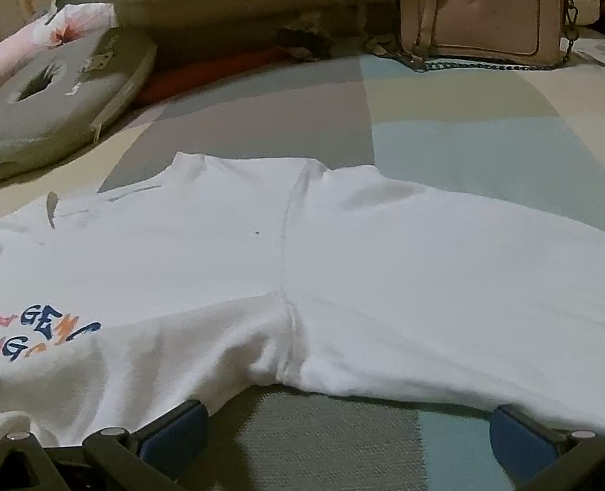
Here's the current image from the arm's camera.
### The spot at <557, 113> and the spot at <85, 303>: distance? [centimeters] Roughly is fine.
40 cm

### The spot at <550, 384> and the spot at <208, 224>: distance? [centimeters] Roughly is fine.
21 cm

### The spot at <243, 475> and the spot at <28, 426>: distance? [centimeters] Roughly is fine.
8 cm

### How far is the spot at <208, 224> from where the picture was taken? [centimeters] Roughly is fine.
27 cm

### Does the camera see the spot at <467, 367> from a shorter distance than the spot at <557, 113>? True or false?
True

